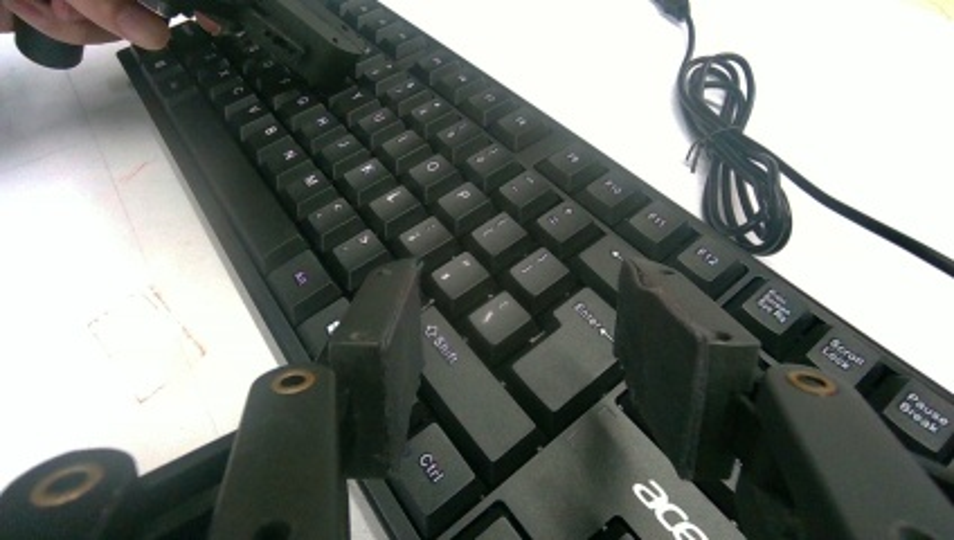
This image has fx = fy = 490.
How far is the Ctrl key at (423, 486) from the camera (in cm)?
11.0
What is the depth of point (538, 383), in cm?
12.5
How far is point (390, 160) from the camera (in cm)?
18.1
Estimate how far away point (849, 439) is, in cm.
5.5
